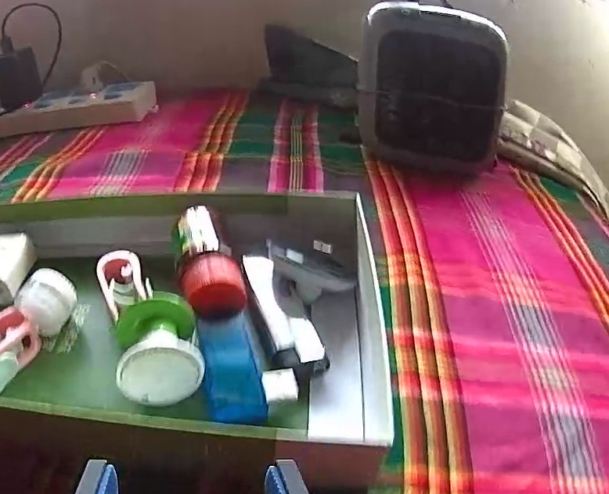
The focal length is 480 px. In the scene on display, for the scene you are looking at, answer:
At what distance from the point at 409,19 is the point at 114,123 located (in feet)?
0.99

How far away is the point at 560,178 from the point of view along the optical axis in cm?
41.7

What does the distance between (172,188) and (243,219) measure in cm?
9.9

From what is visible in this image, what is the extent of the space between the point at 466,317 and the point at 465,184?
16.9 cm

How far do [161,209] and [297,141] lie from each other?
194 millimetres

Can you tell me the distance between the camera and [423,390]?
0.20 metres

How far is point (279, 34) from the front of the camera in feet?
1.66

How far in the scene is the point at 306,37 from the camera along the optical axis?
492 mm

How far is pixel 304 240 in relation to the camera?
26.5 centimetres

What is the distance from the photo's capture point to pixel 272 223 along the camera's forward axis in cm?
26.2

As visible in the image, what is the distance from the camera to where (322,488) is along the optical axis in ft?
0.51

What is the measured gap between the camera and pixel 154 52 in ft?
1.73

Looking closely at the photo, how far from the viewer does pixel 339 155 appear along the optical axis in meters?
0.40

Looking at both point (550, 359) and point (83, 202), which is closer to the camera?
point (550, 359)

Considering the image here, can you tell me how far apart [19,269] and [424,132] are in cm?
30.3

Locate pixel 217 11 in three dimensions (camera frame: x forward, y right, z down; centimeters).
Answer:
(50.5, -8.2, -27.6)

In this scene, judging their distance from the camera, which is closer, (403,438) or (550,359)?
(403,438)

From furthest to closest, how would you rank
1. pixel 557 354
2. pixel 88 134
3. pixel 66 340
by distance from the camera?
pixel 88 134 > pixel 557 354 > pixel 66 340

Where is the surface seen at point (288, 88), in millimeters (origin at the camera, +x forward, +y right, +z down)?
(529, -11, -180)

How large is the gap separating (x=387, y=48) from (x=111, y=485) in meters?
0.34

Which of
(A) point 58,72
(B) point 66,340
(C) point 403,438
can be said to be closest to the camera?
(C) point 403,438

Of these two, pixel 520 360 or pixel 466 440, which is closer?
pixel 466 440

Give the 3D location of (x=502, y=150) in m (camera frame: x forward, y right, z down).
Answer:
(0.438, 0.196, -0.101)
